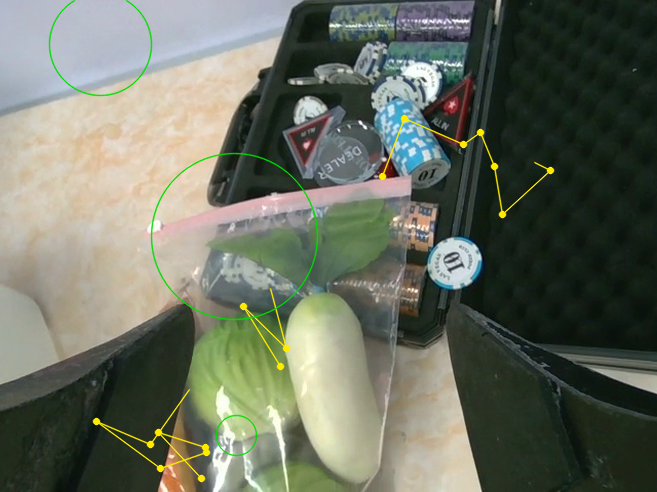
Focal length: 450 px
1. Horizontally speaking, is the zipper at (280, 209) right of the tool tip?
no
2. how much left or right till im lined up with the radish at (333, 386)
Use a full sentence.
The side offset from the fingertips to the radish at (333, 386) works out to 0.5 cm to the right.
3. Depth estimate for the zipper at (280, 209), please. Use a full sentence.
Measured from the camera, the zipper at (280, 209) is 36.0 cm away.
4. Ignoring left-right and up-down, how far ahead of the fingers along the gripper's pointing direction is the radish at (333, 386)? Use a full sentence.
The gripper's remaining advance to be level with the radish at (333, 386) is 3.9 cm.
